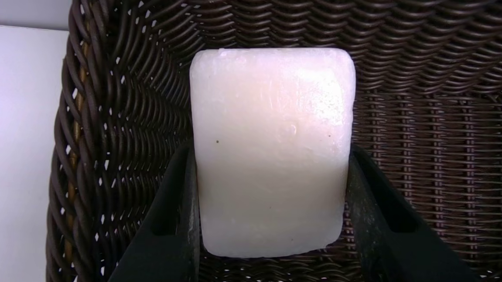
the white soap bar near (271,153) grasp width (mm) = 63
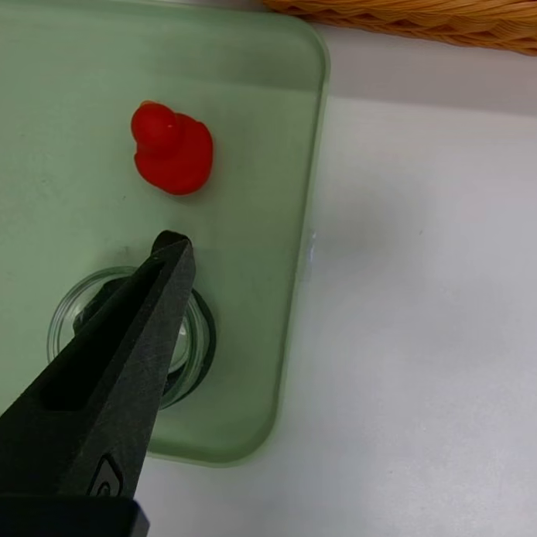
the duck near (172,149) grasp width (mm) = 45
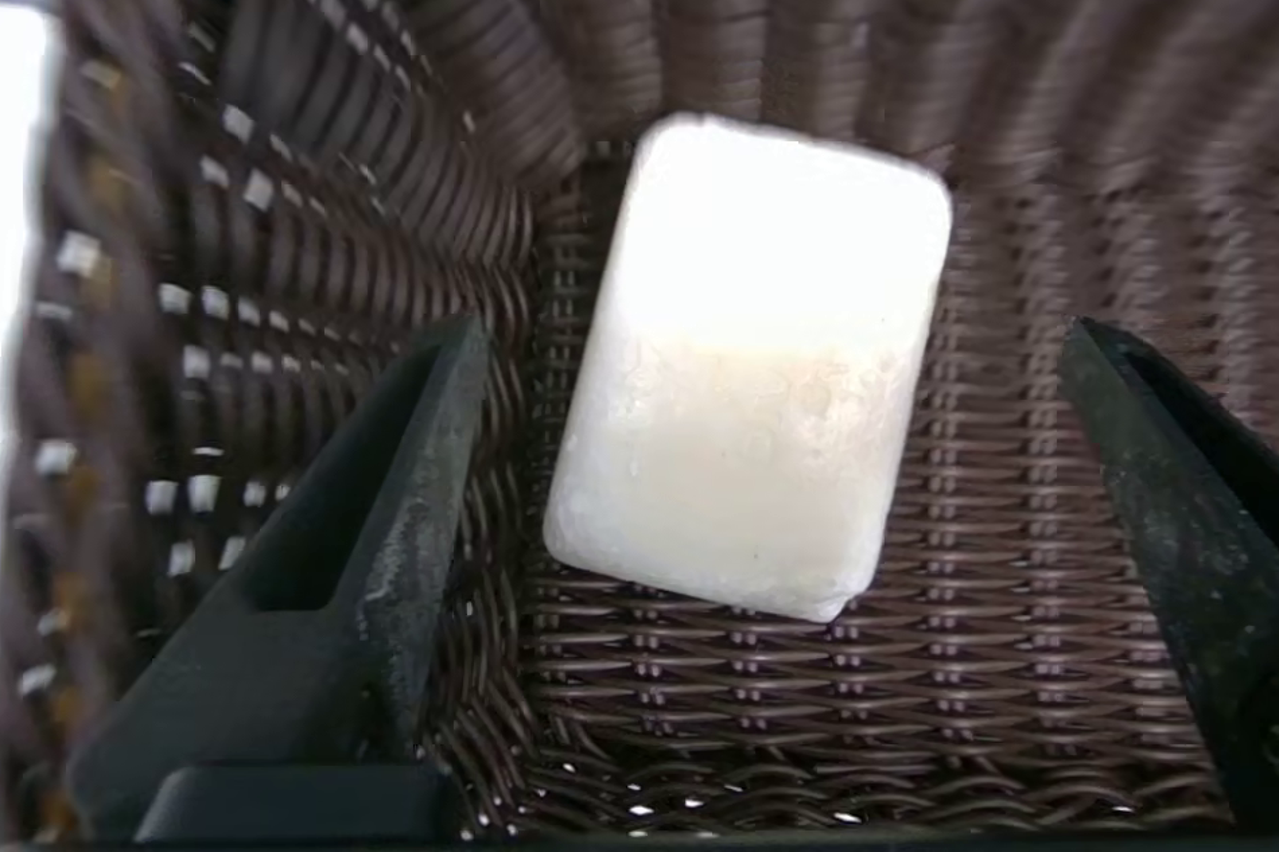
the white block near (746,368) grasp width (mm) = 60
